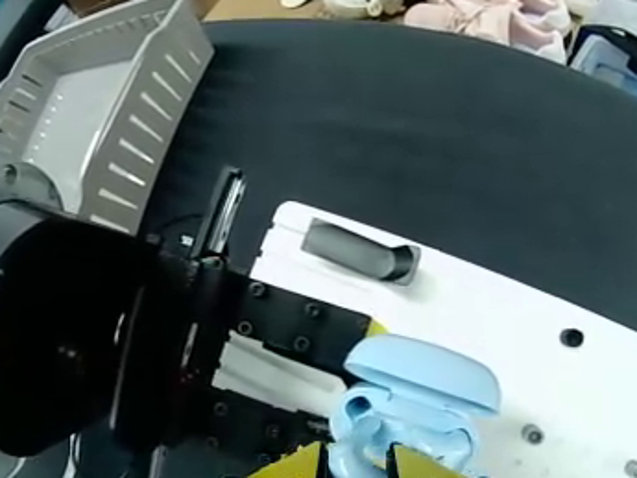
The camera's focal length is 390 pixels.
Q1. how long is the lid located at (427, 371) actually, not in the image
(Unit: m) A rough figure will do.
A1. ~0.04 metres

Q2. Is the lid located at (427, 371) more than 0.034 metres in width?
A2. no

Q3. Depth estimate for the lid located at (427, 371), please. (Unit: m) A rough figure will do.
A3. ~0.11 metres

